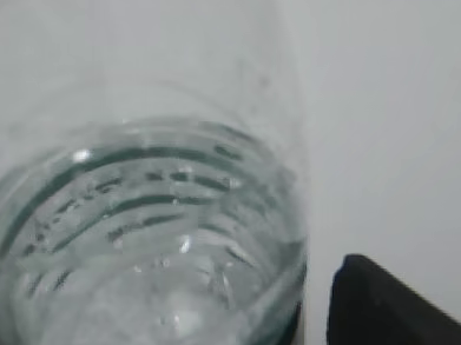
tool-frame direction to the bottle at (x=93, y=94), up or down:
down
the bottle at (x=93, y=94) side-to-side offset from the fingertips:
3.1cm to the left
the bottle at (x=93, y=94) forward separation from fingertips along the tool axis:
19.7cm
